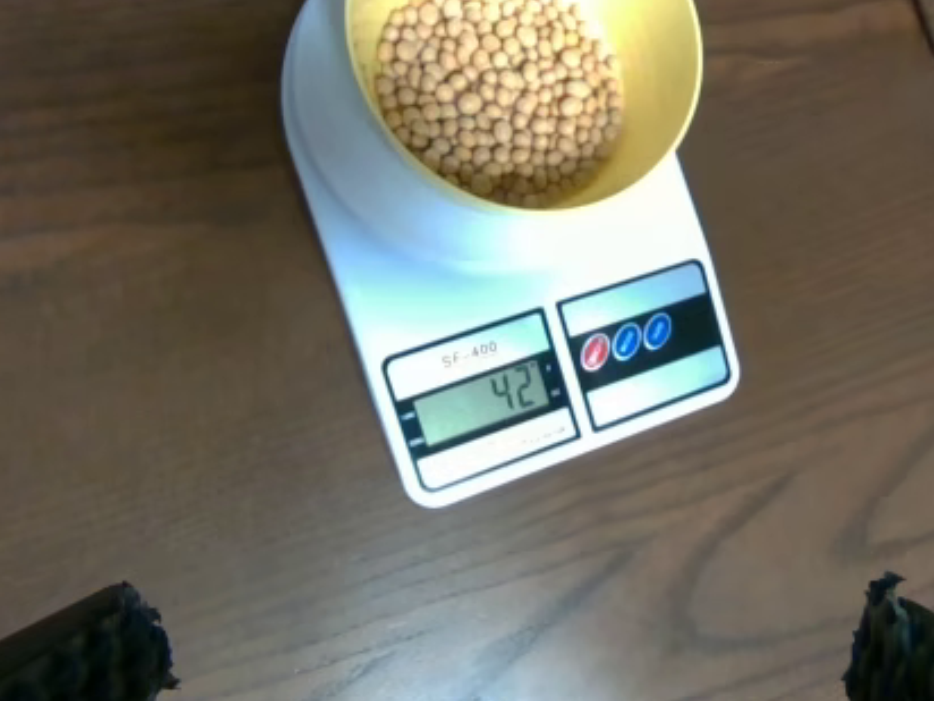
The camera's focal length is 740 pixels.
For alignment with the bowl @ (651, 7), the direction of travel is right.
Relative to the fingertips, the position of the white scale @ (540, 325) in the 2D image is higher.
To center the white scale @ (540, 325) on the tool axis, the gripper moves 1 centimetre to the right and 4 centimetres down.
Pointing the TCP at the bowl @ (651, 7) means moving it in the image up.
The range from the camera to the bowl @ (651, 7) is 26 centimetres.
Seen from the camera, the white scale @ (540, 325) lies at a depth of 29 centimetres.
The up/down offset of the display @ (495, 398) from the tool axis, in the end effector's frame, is 6 centimetres down.
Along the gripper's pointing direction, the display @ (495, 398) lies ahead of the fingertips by 19 centimetres.
